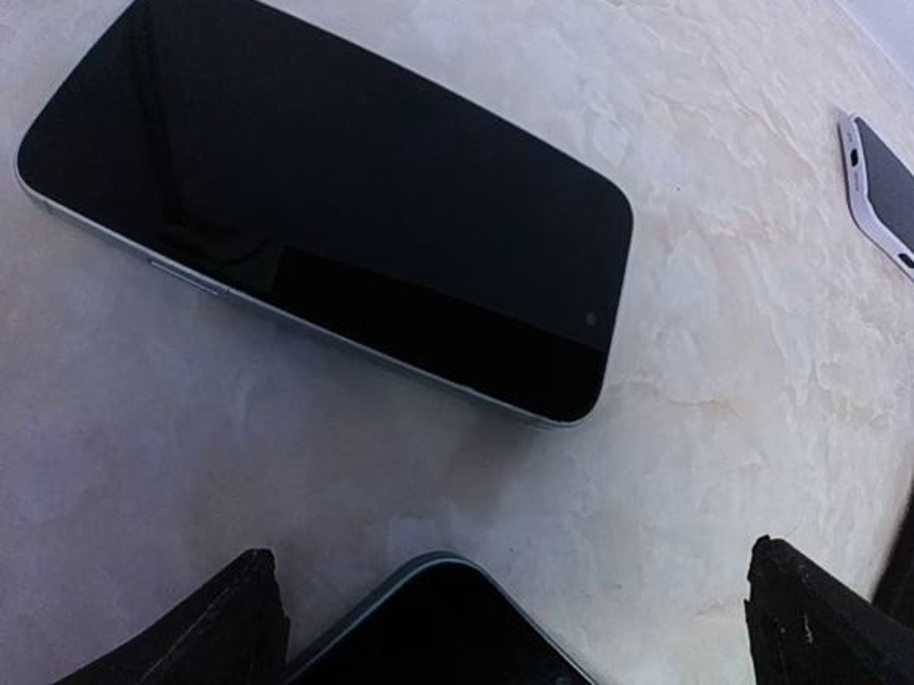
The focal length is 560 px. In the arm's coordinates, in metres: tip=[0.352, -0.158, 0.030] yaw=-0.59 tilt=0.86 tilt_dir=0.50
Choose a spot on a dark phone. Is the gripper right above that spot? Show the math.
Dark phone: at (436, 630)
Going straight down, the gripper lands at: (465, 564)
Error right in the picture ≈ -0.007 m
Error up in the picture ≈ -0.014 m
Picture right, in the arm's axes = (cos(yaw), sin(yaw)) = (cos(-0.59), sin(-0.59)) = (0.831, -0.556)
Picture up, in the arm's axes = (-sin(yaw), cos(yaw)) = (0.556, 0.831)
Move = error right × picture right + error up × picture up = -0.007 × (0.831, -0.556) + (-0.014) × (0.556, 0.831) = (-0.014, -0.008) m
New position = tip + move = (0.352, -0.158) + (-0.014, -0.008) = (0.338, -0.166) m
Distance to move = √((-0.014)² + (-0.008)²) = 0.016 m
Lined up (within 0.02 m)? 0.016 < 0.02, so yes
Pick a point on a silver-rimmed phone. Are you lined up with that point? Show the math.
Silver-rimmed phone: at (332, 198)
Going straight down, the gripper lands at: (465, 564)
Error right in the picture ≈ -0.033 m
Error up in the picture ≈ 0.076 m
Picture right, in the arm's axes = (cos(yaw), sin(yaw)) = (cos(-0.59), sin(-0.59)) = (0.831, -0.556)
Picture up, in the arm's axes = (-sin(yaw), cos(yaw)) = (0.556, 0.831)
Move = error right × picture right + error up × picture up = -0.033 × (0.831, -0.556) + 0.076 × (0.556, 0.831) = (0.015, 0.082) m
New position = tip + move = (0.352, -0.158) + (0.015, 0.082) = (0.367, -0.076) m
Distance to move = √(0.015² + 0.082²) = 0.083 m
Lined up (within 0.02 m)? 0.083 ≥ 0.02, so no
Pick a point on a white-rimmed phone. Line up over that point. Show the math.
White-rimmed phone: at (903, 212)
Going straight down, the gripper lands at: (465, 564)
Error right in the picture ≈ 0.250 m
Error up in the picture ≈ 0.137 m
Picture right, in the arm's axes = (cos(yaw), sin(yaw)) = (cos(-0.59), sin(-0.59)) = (0.831, -0.556)
Picture up, in the arm's axes = (-sin(yaw), cos(yaw)) = (0.556, 0.831)
Move = error right × picture right + error up × picture up = 0.250 × (0.831, -0.556) + 0.137 × (0.556, 0.831) = (0.284, -0.025) m
New position = tip + move = (0.352, -0.158) + (0.284, -0.025) = (0.636, -0.183) m
Distance to move = √(0.284² + (-0.025)²) = 0.285 m
Lined up before moving (within 0.02 m)? 0.285 ≥ 0.02, so no
